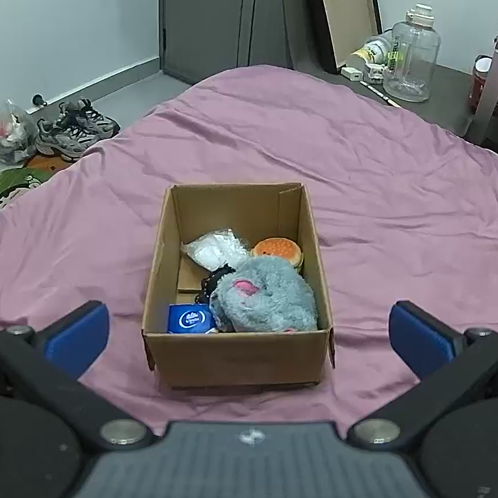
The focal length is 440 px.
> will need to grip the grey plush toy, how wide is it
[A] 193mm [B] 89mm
[B] 89mm
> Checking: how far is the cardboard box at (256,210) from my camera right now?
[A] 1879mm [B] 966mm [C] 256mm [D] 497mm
[D] 497mm
